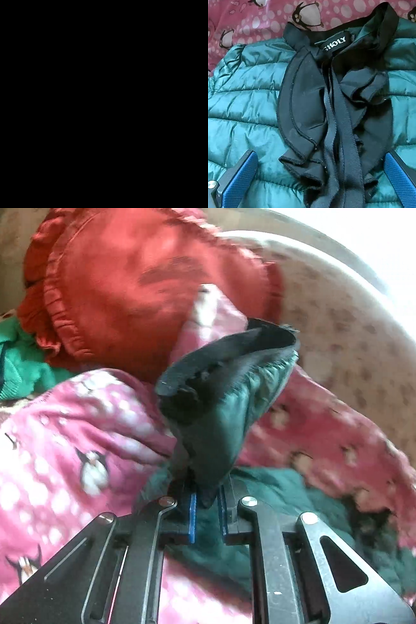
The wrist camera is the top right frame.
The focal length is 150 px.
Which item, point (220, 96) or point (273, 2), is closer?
point (220, 96)

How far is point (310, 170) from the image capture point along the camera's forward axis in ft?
0.304

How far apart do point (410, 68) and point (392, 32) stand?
5.4 centimetres

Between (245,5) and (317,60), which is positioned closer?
(317,60)

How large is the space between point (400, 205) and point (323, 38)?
21.7 cm

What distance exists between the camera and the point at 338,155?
0.326 ft

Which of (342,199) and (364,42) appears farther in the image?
(364,42)

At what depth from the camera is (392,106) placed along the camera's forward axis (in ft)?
0.415

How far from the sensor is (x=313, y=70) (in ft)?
0.575

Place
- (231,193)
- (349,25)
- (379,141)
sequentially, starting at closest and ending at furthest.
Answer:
1. (231,193)
2. (379,141)
3. (349,25)

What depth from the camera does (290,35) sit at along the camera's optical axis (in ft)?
0.728

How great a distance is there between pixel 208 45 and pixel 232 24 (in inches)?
3.77

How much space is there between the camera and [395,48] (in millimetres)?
165

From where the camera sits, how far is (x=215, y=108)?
16.2 centimetres

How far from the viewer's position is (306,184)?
0.298 feet

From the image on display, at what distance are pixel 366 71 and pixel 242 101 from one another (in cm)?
14.6

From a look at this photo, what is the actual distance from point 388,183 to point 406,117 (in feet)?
0.208

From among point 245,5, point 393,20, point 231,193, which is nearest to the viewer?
point 231,193

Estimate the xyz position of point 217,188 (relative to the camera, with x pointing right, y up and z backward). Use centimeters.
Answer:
(-5.4, -4.6, -6.3)

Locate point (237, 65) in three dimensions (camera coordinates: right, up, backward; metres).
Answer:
(-0.125, 0.065, -0.227)

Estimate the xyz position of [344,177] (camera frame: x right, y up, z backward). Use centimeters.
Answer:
(2.0, -4.6, -8.6)

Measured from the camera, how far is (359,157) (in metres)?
0.095

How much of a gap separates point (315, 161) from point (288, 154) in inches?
0.82
